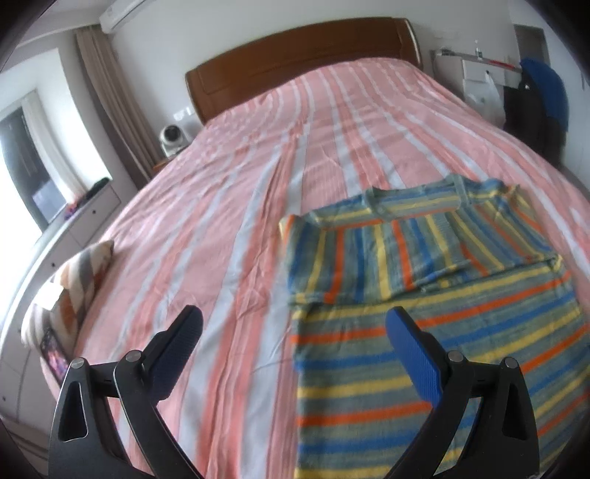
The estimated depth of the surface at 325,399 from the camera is 15.8 centimetres.
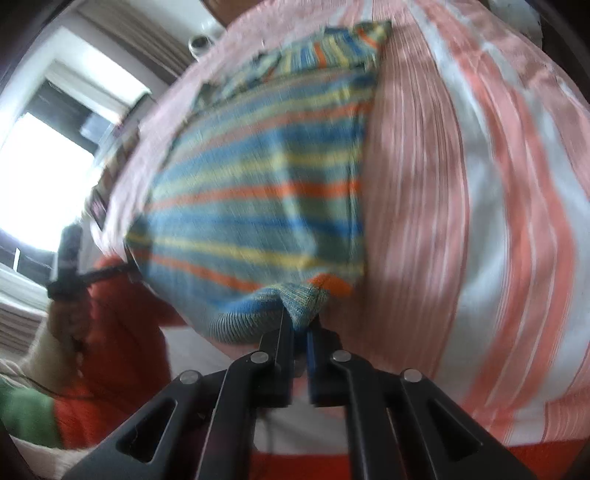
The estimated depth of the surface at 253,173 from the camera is 18.8 centimetres.
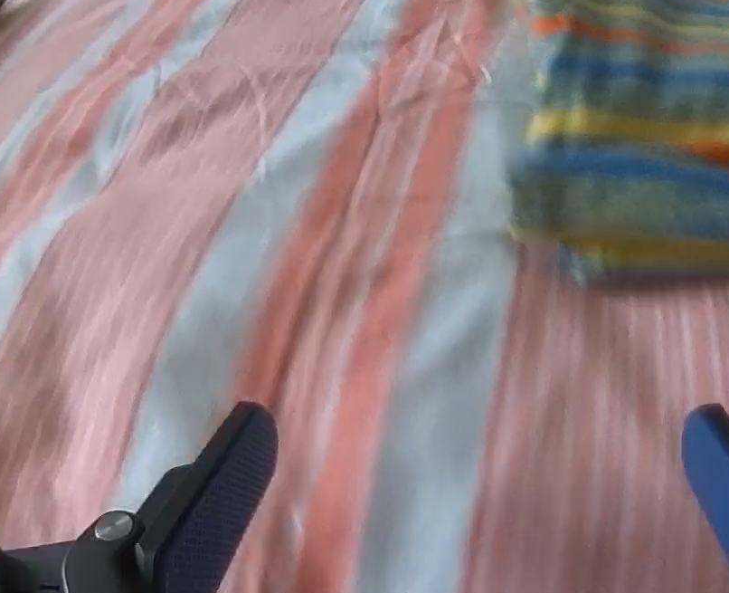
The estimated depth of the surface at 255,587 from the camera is 13.1 centimetres.
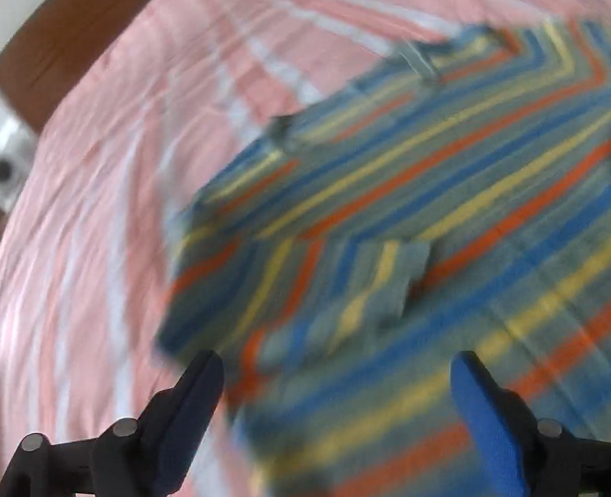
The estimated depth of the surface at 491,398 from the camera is 7.7 centimetres.
